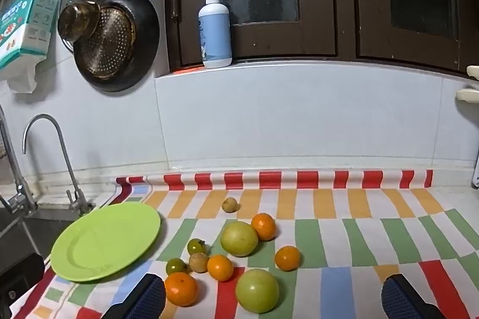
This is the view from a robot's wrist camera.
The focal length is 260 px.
Q: Wiping the photo from its right edge toward its left edge, which gets reached sooner, the smooth round green fruit near (257, 289) or the dimpled orange mandarin near (181, 288)?
A) the dimpled orange mandarin B) the smooth round green fruit
A: B
Q: In a mirrored copy of this image, which would be further left, the dimpled orange mandarin near (181, 288) or the smooth round green fruit near (257, 289)?
A) the dimpled orange mandarin B) the smooth round green fruit
A: B
